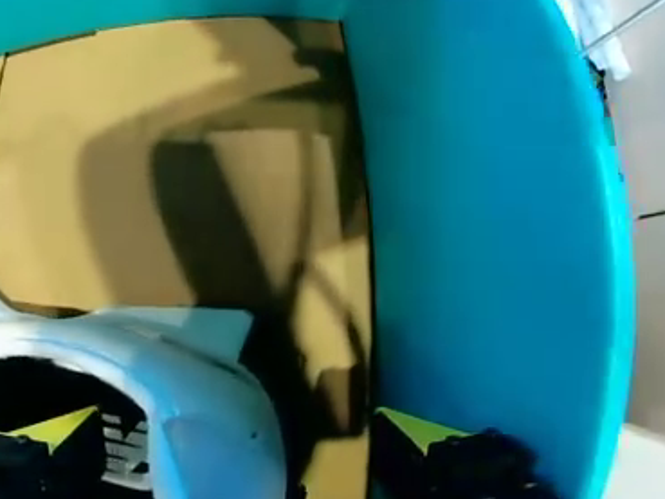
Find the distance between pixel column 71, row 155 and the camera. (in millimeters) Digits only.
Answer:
160
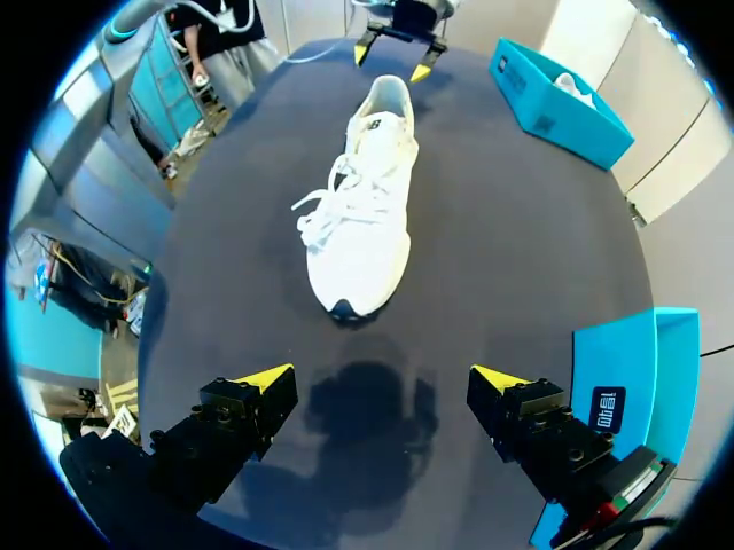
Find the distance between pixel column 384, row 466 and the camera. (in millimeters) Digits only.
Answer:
205
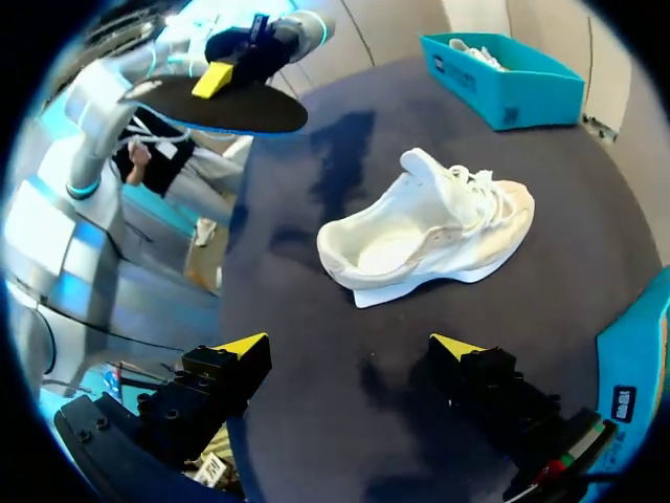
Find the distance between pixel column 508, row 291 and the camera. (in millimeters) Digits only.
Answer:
228
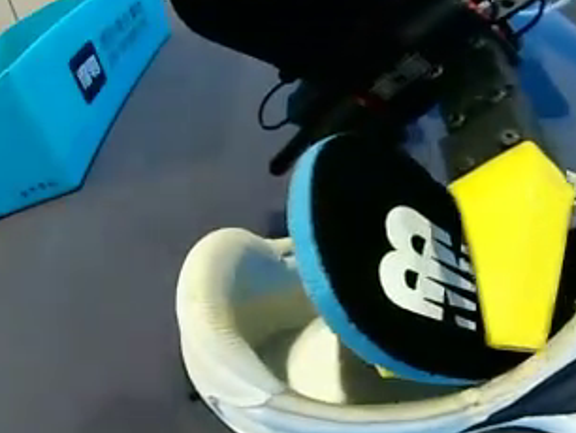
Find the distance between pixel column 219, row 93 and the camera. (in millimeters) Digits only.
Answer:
402
